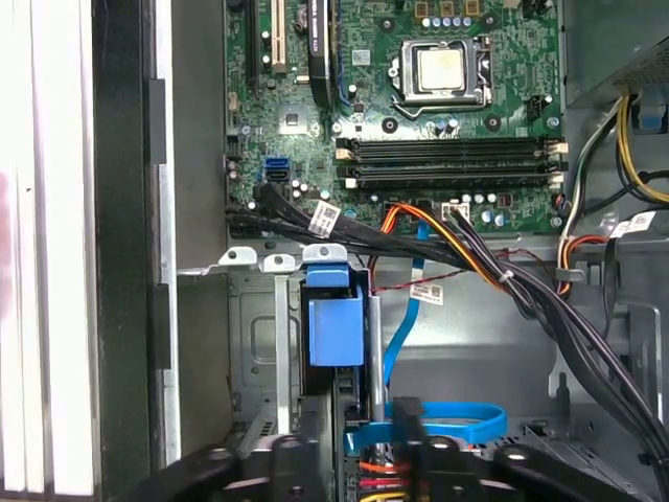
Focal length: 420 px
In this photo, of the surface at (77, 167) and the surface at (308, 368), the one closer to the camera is the surface at (308, 368).
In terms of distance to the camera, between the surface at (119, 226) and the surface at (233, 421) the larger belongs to the surface at (233, 421).
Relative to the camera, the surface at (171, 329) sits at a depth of 6.1 inches.
